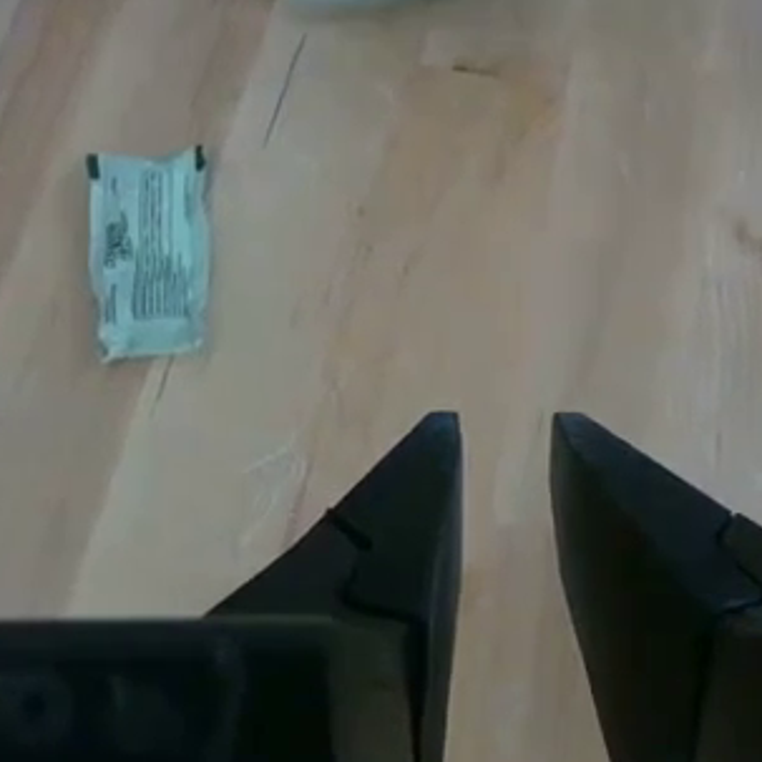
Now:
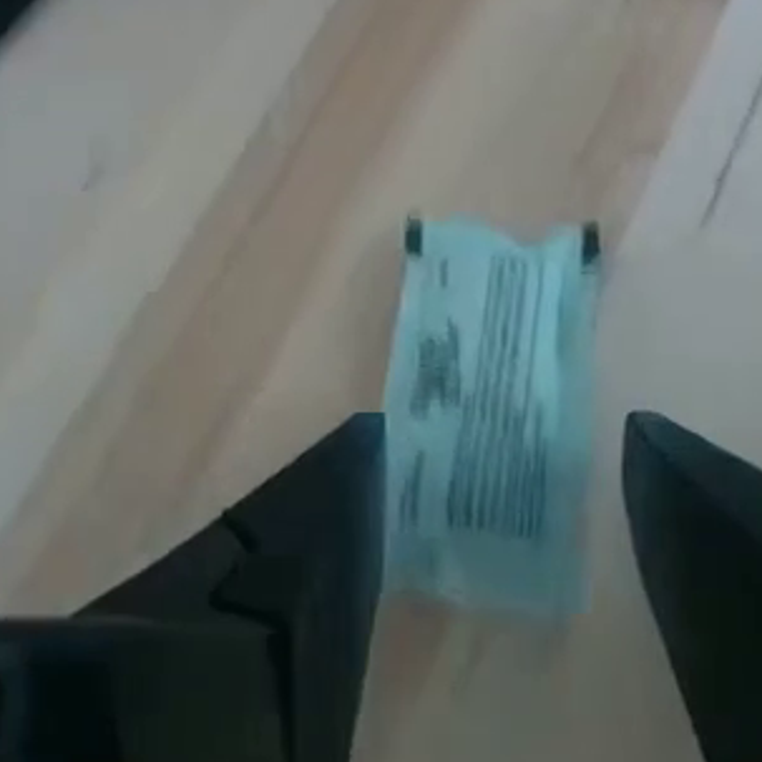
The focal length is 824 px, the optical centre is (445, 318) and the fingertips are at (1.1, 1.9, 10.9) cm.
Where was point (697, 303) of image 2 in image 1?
[265, 182]
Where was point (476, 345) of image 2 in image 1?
[137, 222]
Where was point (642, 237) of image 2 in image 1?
[231, 152]
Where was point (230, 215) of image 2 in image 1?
out of view
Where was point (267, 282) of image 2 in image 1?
[2, 207]
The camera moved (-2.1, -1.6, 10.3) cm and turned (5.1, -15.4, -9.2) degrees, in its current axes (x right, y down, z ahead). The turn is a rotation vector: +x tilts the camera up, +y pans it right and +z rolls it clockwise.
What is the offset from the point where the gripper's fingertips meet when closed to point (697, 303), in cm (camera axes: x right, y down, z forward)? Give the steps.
Match in image 1: (265, 182)
Lens distortion: small
Without the rotation = (265, 182) rotated by (-5.1, 15.4, 9.2) degrees = (507, 250)
Shift in x = 507 − 697 = -190 px
Pixels from centre = 507 − 445 = 62 px
Depth = (focal length × move right − pixels from centre × move ahead) / shift = (824 × (-2.1) − 62 × 10.3) / (-190) = (-1730.4 − 638.6) / (-190) = -2369 / (-190) = 12.5 cm
Right of the camera = (x − centre x) × depth / focal length = (697 − 445) × 12.5 / 824 = 3.8 cm
Down from the camera = (y − centre y) × depth / focal length = (303 − 318) × 12.5 / 824 = -0.2 cm
From the fingertips = (right, down, depth) − fingertips = (3.8, -0.2, 12.5) − (1.1, 1.9, 10.9) = (2.7, -2.1, 1.6) cm
If I closed now, would that point be between the fingertips? no
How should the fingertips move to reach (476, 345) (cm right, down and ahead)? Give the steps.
Match in image 1: (137, 222)
Lens distortion: small
Without the rotation = (137, 222) rotated by (-5.1, 15.4, 9.2) degrees = (384, 272)
Shift in x = 384 − 476 = -92 px
Pixels from centre = 384 − 445 = -61 px
Depth = (focal length × move right − pixels from centre × move ahead) / shift = (824 × (-2.1) − (-61) × 10.3) / (-92) = (-1730.4 − (-628.3)) / (-92) = -1102.1 / (-92) = 12.0 cm
Right of the camera = (x − centre x) × depth / focal length = (476 − 445) × 12.0 / 824 = 0.5 cm
Down from the camera = (y − centre y) × depth / focal length = (345 − 318) × 12.0 / 824 = 0.4 cm
From the fingertips = (right, down, depth) − fingertips = (0.5, 0.4, 12.0) − (1.1, 1.9, 10.9) = (-0.6, -1.5, 1.1) cm
If I closed now, would that point be between the fingertips? no
